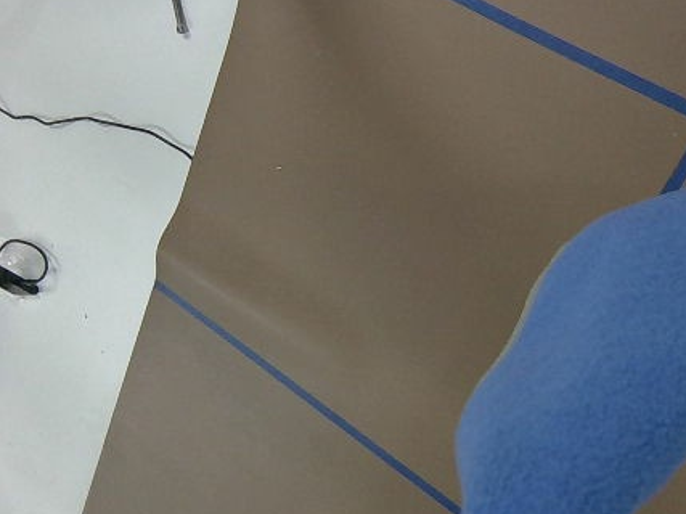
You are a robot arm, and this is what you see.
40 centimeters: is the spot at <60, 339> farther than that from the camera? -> yes
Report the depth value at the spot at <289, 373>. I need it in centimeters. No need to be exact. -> roughly 74 centimeters
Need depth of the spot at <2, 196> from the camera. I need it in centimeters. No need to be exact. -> roughly 108 centimeters
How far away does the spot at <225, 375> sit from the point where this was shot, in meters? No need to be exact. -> roughly 0.78 meters
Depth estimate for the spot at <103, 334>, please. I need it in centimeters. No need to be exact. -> roughly 104 centimeters
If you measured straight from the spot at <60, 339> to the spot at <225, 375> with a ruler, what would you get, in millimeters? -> roughly 409 millimeters
